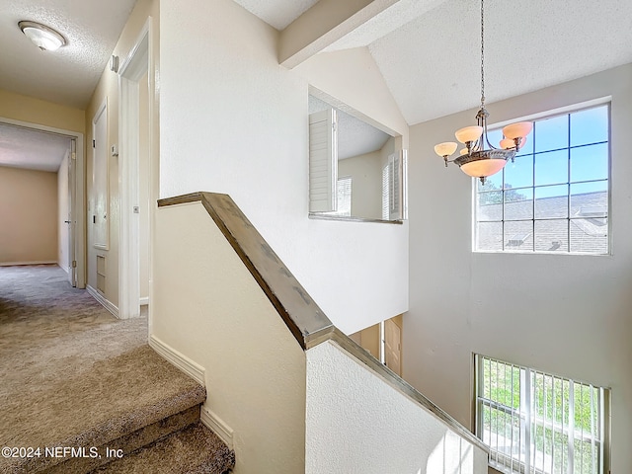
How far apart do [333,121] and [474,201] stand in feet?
7.10

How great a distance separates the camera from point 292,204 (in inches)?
92.5

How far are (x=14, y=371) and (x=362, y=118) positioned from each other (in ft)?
11.3

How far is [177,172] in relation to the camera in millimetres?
1625

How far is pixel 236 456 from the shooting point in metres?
1.02

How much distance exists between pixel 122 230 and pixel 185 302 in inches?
49.1

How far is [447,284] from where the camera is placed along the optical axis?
355 cm

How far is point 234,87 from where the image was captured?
6.31 feet

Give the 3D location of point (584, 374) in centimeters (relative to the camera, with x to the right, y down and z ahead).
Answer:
(261, 134, 265)

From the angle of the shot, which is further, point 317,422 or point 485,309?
point 485,309

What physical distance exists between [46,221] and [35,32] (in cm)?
644

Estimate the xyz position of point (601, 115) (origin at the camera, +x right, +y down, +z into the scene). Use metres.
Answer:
(2.82, -1.20, 2.69)

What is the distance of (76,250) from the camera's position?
137 inches

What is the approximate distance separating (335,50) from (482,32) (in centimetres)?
139

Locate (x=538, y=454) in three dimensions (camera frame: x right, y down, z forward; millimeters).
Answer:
(2443, 2389, 2986)

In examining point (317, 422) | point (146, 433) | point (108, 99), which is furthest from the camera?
point (108, 99)

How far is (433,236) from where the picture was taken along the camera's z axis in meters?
3.68

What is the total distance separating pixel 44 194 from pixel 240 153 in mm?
7374

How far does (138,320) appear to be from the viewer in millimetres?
2166

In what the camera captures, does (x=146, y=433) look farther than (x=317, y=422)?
Yes

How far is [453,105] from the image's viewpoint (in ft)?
11.1

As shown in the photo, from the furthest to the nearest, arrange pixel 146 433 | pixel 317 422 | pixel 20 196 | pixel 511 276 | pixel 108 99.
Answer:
pixel 20 196 > pixel 511 276 > pixel 108 99 > pixel 146 433 > pixel 317 422

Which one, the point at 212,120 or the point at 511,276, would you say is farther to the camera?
the point at 511,276
